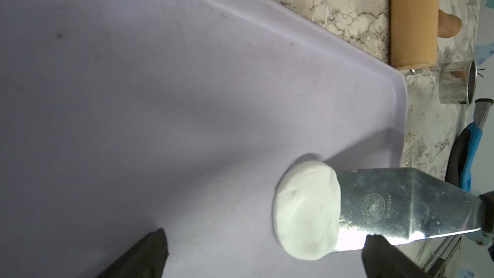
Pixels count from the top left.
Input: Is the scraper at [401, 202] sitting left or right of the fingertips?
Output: right
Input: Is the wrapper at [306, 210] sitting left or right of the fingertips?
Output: right
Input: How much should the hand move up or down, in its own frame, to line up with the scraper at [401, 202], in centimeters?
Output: down by 3.9 cm
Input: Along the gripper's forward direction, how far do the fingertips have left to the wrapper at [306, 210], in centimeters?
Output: approximately 4.3 cm
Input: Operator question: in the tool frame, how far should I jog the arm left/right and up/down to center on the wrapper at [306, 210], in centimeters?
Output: right by 2.9 cm and down by 2.7 cm
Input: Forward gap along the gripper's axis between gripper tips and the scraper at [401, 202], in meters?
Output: approximately 0.060 m
